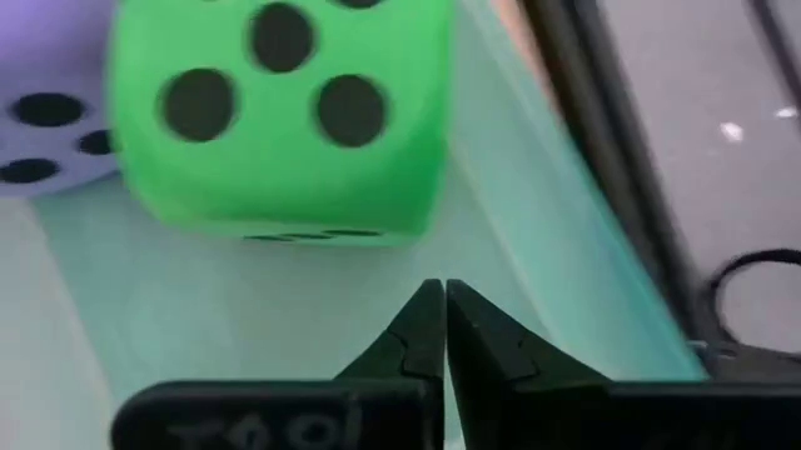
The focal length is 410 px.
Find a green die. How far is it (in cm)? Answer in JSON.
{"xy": [279, 95], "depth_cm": 8.6}
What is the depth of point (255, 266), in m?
0.164
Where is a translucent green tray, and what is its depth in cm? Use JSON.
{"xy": [143, 304], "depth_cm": 16.1}
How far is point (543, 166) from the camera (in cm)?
17.3
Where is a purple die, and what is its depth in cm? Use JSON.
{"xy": [63, 20], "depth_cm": 8.9}
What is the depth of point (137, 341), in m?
0.159
